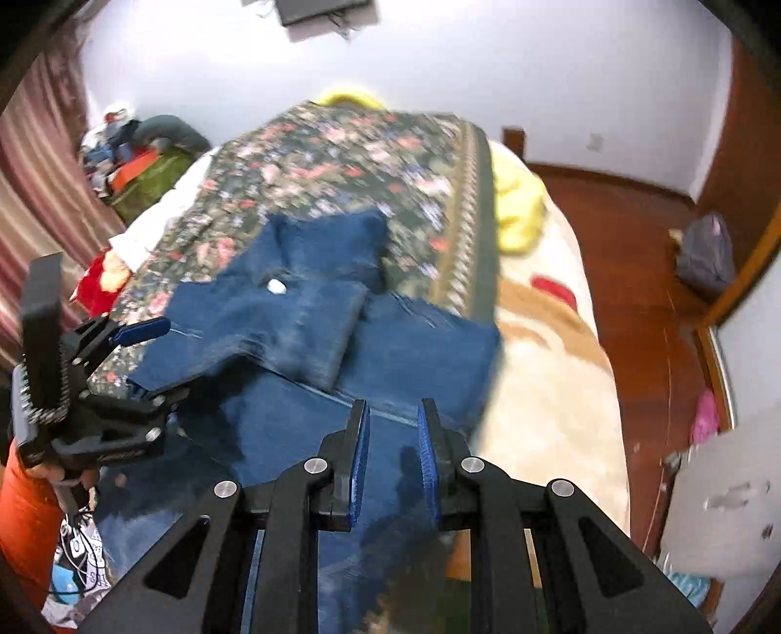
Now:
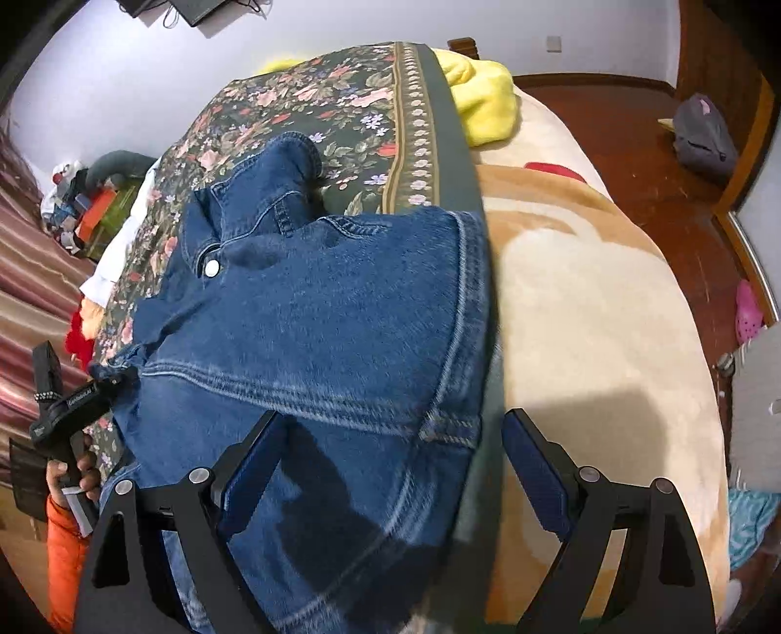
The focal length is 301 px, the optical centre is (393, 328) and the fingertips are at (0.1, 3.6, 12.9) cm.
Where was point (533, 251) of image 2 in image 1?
[517, 355]
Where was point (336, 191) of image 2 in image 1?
[399, 271]
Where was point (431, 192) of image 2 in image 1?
[466, 297]
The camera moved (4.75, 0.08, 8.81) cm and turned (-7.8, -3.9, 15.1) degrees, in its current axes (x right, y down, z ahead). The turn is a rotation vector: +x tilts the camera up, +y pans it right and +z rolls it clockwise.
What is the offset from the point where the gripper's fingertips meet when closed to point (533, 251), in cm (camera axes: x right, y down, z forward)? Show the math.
In image 1: (517, 355)
Lens distortion: too large to triangulate
Estimated depth ~ 13.8 cm
Right of the camera ~ 7.2 cm
Down from the camera ~ -3.9 cm
From the fingertips = (right, down, depth) - fingertips = (7.2, -3.9, 13.8) - (0.1, 3.6, 12.9) = (7.1, -7.5, 0.9) cm
Between the fingers? no
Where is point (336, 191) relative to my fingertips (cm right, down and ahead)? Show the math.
In image 1: (399, 271)
Lens distortion: too large to triangulate
Estimated depth ~ 21.5 cm
Right of the camera ~ -4.4 cm
Down from the camera ~ -10.7 cm
From the fingertips = (right, down, depth) - fingertips = (-4.4, -10.7, 21.5) - (0.1, 3.6, 12.9) = (-4.5, -14.3, 8.6) cm
Between the fingers? no
